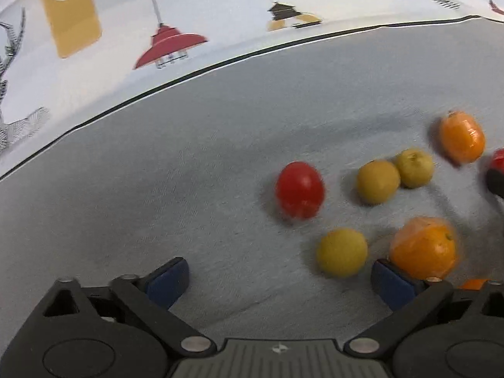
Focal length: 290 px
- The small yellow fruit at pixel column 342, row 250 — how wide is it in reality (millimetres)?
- 25 mm
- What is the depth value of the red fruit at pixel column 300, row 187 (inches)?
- 5.9 in
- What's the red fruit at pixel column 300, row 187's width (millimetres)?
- 27 mm
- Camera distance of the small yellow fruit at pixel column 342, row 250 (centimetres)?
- 13.9 cm
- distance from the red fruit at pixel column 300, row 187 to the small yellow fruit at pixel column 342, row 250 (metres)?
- 0.039 m
